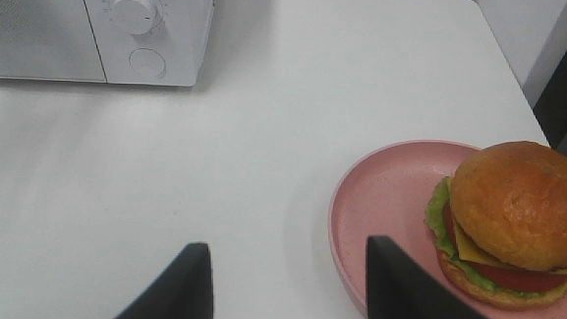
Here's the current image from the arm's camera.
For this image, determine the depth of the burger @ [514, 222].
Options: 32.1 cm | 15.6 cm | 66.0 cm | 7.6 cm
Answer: 32.1 cm
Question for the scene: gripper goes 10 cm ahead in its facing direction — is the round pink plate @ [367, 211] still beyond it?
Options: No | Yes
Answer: Yes
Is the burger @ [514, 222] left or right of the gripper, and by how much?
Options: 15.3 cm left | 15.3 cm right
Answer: 15.3 cm right
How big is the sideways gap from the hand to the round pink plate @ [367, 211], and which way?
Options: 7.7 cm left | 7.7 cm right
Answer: 7.7 cm right
